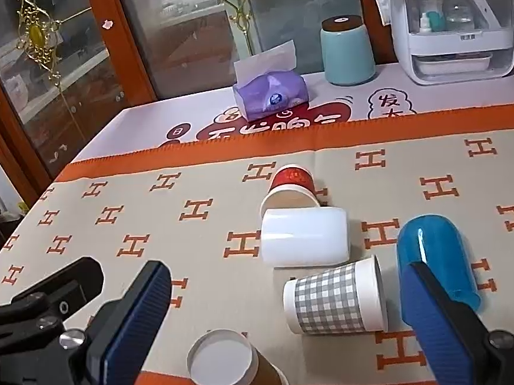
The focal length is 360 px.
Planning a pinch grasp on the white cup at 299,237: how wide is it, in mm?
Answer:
Looks like 63 mm.
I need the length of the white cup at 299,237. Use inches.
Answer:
3.6 in end to end.
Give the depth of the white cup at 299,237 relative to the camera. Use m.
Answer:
It's 0.367 m away.
